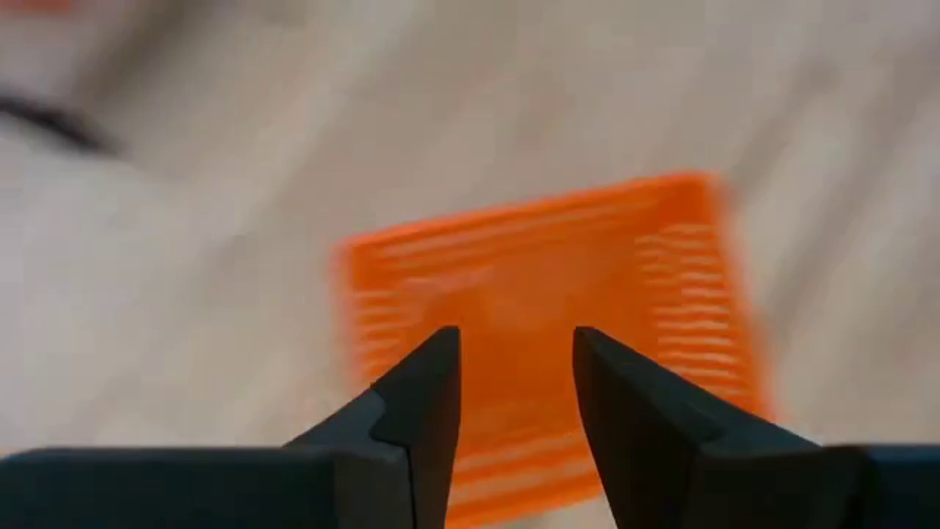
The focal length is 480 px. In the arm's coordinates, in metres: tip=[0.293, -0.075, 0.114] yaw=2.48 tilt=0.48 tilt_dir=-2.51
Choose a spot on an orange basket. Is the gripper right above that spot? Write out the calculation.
Orange basket: pixel (602, 257)
Where the gripper would land: (459, 338)
Offset right in the image ≈ 0.065 m
Offset up in the image ≈ 0.038 m
Image right, in the arm's axes = (cos(yaw), sin(yaw)) = (cos(2.48), sin(2.48)) = (-0.789, 0.614)
Image up, in the arm's axes = (-sin(yaw), cos(yaw)) = (-0.614, -0.789)
Move = offset right × image right + offset up × image up = 0.065 × (-0.789, 0.614) + 0.038 × (-0.614, -0.789) = (-0.075, 0.010) m
Target = tip + move = (0.293, -0.075) + (-0.075, 0.010) = (0.218, -0.065) m
Length of the move = √((-0.075)² + 0.010²) = 0.076 m
Lined up (within 0.02 m)? 0.076 ≥ 0.02, so no
